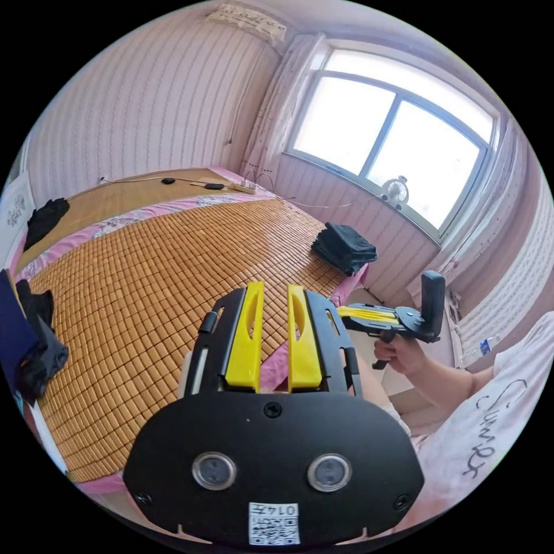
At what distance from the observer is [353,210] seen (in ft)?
5.124

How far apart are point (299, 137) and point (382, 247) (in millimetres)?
1759

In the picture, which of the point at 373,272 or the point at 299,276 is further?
the point at 373,272

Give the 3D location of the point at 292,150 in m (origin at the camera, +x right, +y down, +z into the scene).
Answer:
(0.189, -1.762, 1.752)

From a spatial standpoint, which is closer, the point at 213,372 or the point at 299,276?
the point at 213,372

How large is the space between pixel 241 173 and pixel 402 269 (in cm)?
242.7

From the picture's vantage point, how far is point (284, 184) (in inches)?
75.21

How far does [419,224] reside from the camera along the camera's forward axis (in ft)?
4.058

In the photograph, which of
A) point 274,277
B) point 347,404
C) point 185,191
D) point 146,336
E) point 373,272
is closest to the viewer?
point 347,404

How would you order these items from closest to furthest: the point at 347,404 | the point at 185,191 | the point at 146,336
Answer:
the point at 347,404 < the point at 146,336 < the point at 185,191

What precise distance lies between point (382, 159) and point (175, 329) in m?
2.208

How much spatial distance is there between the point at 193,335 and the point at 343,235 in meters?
0.815

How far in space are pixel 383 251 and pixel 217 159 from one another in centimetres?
233.9

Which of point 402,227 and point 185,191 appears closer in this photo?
point 185,191

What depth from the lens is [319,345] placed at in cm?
7.6

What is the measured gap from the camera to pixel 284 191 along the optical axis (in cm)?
195.4

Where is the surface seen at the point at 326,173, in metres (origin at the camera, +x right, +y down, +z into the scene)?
(0.540, -1.232, 1.560)

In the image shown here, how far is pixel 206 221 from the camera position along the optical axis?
80.2 centimetres

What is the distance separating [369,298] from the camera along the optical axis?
182.5cm

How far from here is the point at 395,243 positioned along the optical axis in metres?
1.417

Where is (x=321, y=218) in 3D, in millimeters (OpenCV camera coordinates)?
(507, -767, 1822)

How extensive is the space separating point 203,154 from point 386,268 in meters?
2.572

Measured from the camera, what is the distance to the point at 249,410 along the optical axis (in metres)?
0.045
